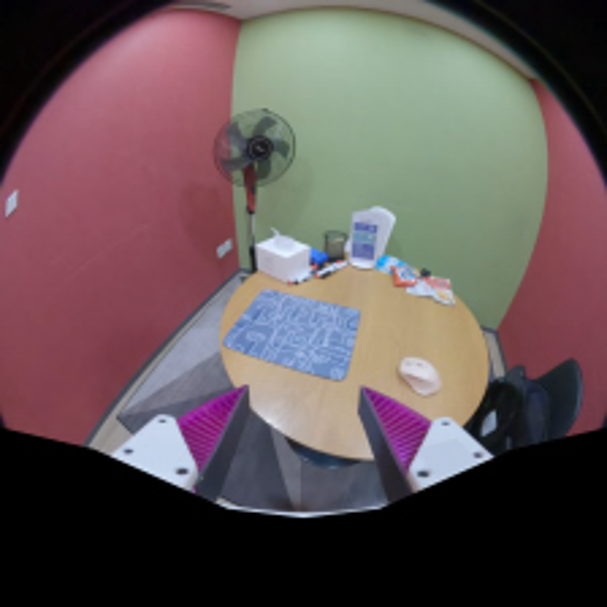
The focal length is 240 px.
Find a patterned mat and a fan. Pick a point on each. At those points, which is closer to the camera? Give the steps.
Patterned mat: at (296, 331), depth ≈ 59.1 cm
Fan: at (256, 153), depth ≈ 98.5 cm
Compare the depths: 59.1 < 98.5
Closer: patterned mat
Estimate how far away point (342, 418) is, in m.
0.411
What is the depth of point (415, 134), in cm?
104.4
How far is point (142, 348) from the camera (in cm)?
119.1
